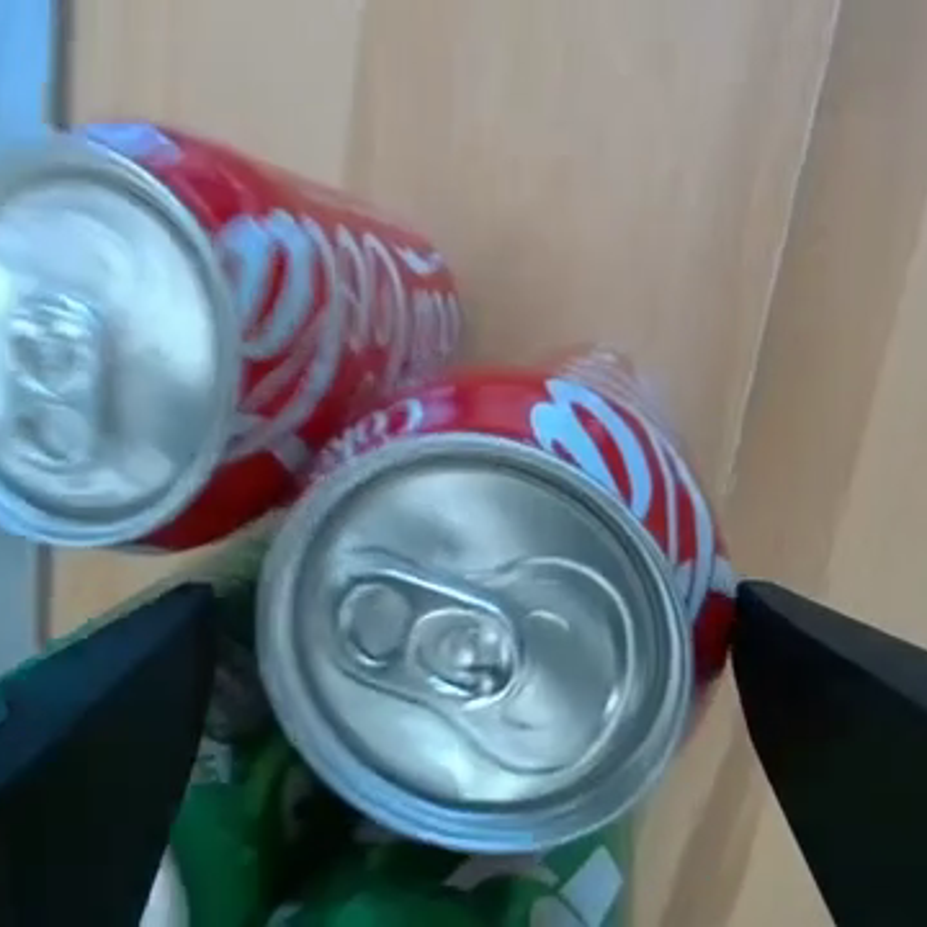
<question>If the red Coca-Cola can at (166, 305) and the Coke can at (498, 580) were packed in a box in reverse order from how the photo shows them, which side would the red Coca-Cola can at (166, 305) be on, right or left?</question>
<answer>right</answer>
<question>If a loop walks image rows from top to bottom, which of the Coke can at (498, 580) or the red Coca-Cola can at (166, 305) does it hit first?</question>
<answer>the red Coca-Cola can</answer>
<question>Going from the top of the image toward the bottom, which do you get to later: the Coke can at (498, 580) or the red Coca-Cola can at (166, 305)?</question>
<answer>the Coke can</answer>
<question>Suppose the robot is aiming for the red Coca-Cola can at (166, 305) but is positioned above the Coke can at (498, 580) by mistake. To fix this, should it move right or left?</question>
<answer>left</answer>
